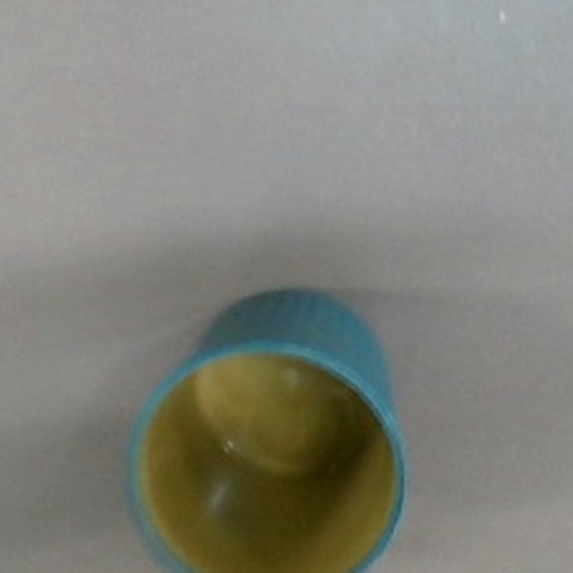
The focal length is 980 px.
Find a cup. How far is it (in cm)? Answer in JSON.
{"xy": [266, 455], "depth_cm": 37.9}
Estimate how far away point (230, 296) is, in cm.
37.5
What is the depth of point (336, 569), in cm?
30.4
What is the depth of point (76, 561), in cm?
39.7
